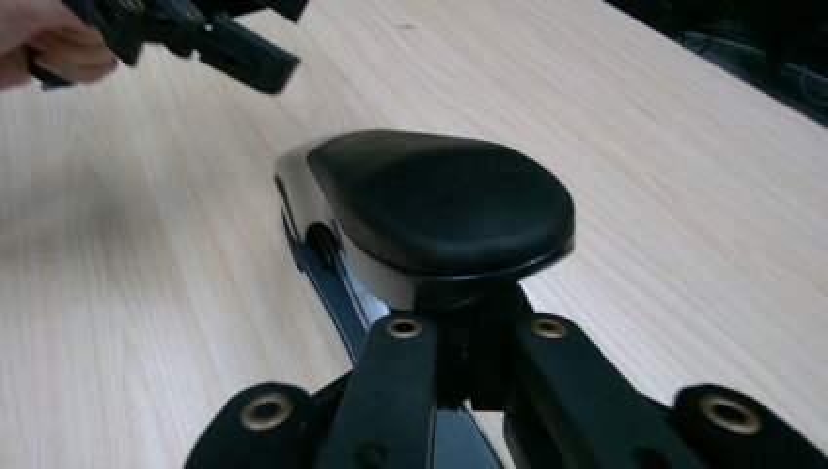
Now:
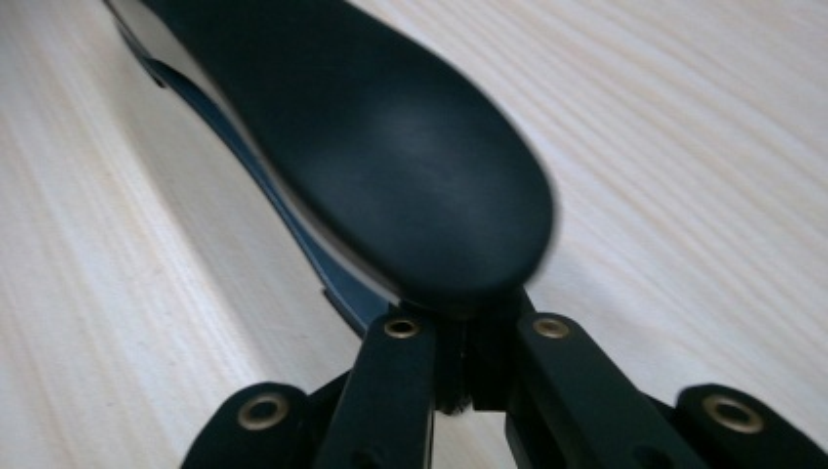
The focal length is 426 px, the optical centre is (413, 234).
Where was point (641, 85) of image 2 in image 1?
[657, 317]
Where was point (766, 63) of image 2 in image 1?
[747, 311]
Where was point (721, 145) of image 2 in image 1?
[718, 374]
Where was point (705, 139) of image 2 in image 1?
[706, 368]
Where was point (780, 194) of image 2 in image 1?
hidden
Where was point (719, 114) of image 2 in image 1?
[715, 348]
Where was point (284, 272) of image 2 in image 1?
hidden
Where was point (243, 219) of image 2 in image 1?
hidden
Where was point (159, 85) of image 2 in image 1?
[299, 268]
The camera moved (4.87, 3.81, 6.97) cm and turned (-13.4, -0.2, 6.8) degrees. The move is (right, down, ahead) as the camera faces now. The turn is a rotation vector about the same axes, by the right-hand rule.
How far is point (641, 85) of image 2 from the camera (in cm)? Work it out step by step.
Match in image 1: (657, 317)
Lens distortion: small
Corrected for the turn = (657, 317) rotated by (13.4, 0.2, -6.8) degrees = (659, 187)
Disparity in y = 187 - 85 = 102 px
Pixels from centre = 187 - 234 = -47 px
Depth = (focal length * move down - pixels from centre * move ahead) / disparity = (426 * 3.81 - (-47) * 6.97) / 102 = (1623.06 - (-327.59)) / 102 = 1950.65 / 102 = 19.1 cm
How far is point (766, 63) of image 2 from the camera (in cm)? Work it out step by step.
Match in image 1: (747, 311)
Lens distortion: small
Corrected for the turn = (747, 311) rotated by (13.4, 0.2, -6.8) degrees = (749, 171)
Disparity in y = 171 - 63 = 108 px
Pixels from centre = 171 - 234 = -63 px
Depth = (focal length * move down - pixels from centre * move ahead) / disparity = (426 * 3.81 - (-63) * 6.97) / 108 = (1623.06 - (-439.11)) / 108 = 2062.17 / 108 = 19.1 cm
